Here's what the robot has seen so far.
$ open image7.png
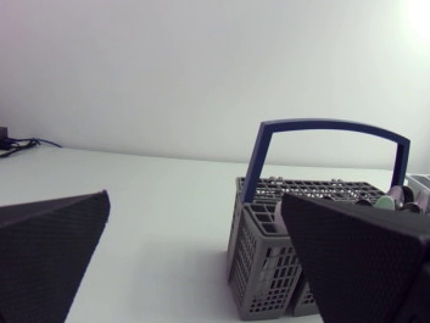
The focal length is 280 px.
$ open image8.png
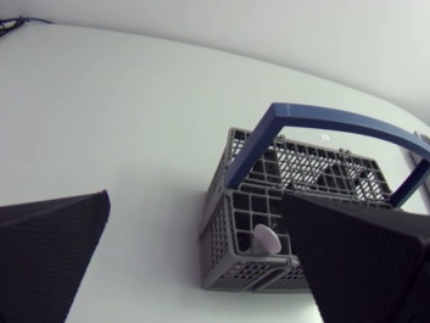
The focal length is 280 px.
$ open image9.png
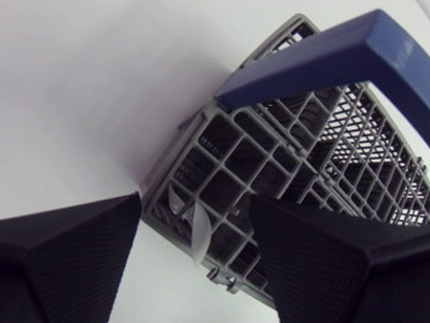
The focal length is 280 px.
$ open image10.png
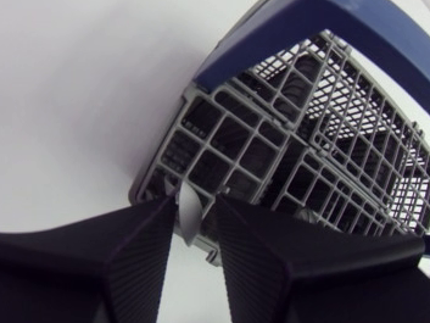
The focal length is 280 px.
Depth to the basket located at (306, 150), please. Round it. 14 centimeters
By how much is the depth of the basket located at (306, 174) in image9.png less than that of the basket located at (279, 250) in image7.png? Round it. 9 centimeters
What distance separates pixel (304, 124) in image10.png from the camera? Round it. 15 centimeters
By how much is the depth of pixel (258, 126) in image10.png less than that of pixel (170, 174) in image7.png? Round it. 54 centimeters
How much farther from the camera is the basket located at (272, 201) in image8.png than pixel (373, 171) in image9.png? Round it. 9 centimeters
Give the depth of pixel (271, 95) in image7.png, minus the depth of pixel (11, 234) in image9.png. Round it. 74 centimeters
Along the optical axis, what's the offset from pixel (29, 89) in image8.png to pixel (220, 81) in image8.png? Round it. 17 centimeters
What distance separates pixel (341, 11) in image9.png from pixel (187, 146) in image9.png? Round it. 33 centimeters
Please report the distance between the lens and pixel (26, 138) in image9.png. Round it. 20 centimeters
